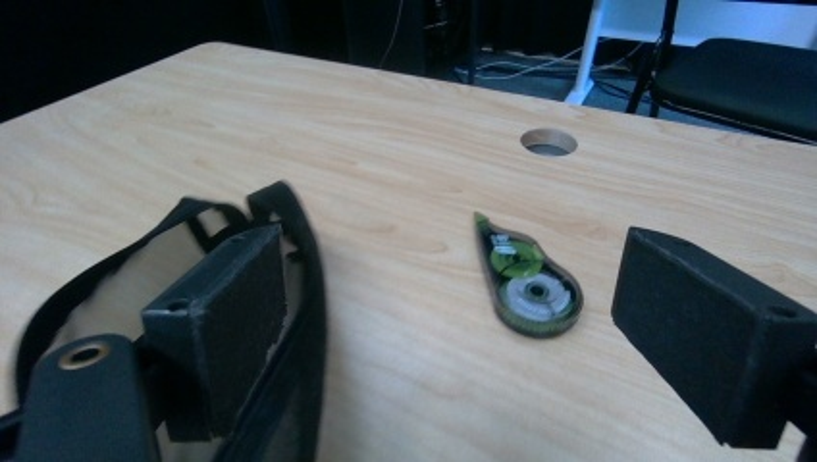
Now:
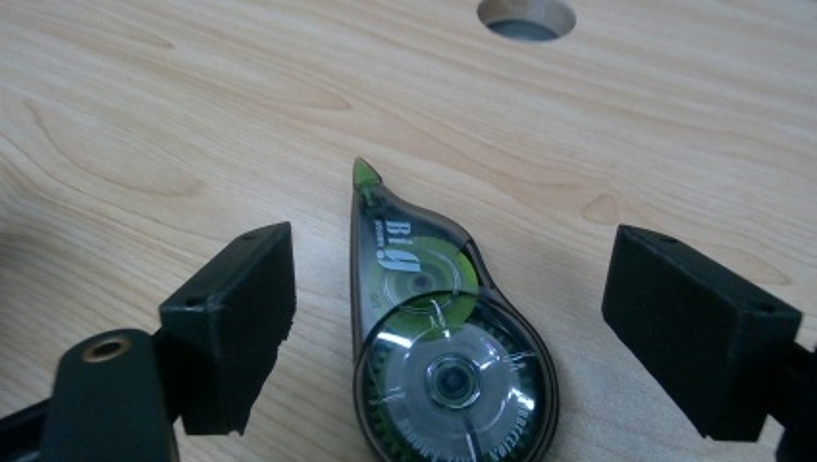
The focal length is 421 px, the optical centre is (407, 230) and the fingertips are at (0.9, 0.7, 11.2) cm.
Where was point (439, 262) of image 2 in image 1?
[523, 250]
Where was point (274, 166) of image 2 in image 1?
[428, 218]
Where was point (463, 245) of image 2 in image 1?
[532, 245]
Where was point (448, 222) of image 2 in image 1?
[524, 236]
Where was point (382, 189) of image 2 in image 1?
[490, 224]
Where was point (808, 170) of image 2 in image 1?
[707, 215]
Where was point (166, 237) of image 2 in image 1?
[383, 249]
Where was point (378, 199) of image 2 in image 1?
[489, 228]
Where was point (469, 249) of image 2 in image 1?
[536, 246]
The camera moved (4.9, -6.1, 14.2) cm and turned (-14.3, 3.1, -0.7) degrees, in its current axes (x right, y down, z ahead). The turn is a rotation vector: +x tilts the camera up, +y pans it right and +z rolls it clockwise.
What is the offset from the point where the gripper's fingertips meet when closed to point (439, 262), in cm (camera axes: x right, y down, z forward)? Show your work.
Same point in image 1: (523, 250)
Lens distortion: small
Without the rotation = (523, 250) rotated by (14.3, -3.1, 0.7) degrees = (501, 145)
Parallax in y = 145 - 262 = -117 px
Pixels from centre = 145 - 230 = -85 px
Depth = (focal length × move down - pixels from centre × move ahead) / parallax = (421 × (-6.1) - (-85) × 14.2) / (-117) = (-2568.1 - (-1207)) / (-117) = -1361.1 / (-117) = 11.6 cm
Right of the camera = (x - centre x) × depth / focal length = (439 - 407) × 11.6 / 421 = 0.9 cm
Down from the camera = (y - centre y) × depth / focal length = (262 - 230) × 11.6 / 421 = 0.9 cm
Offset = (right, down, depth) - fingertips = (0.9, 0.9, 11.6) - (0.9, 0.7, 11.2) = (0.0, 0.2, 0.4) cm
Between the fingers? yes
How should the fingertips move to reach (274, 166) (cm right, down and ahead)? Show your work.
Same point in image 1: (428, 218)
Lens distortion: small
Without the rotation = (428, 218) rotated by (14.3, -3.1, 0.7) degrees = (406, 110)
Parallax in x = 406 - 274 = 132 px
Pixels from centre = 406 - 407 = -1 px
Depth = (focal length × move right - pixels from centre × move ahead) / parallax = (421 × 4.9 - (-1) × 14.2) / 132 = (2062.9 - (-14.2)) / 132 = 2077.1 / 132 = 15.7 cm
Right of the camera = (x - centre x) × depth / focal length = (274 - 407) × 15.7 / 421 = -5.0 cm
Down from the camera = (y - centre y) × depth / focal length = (166 - 230) × 15.7 / 421 = -2.4 cm
Offset = (right, down, depth) - fingertips = (-5.0, -2.4, 15.7) - (0.9, 0.7, 11.2) = (-5.9, -3.1, 4.5) cm
Between the fingers? no
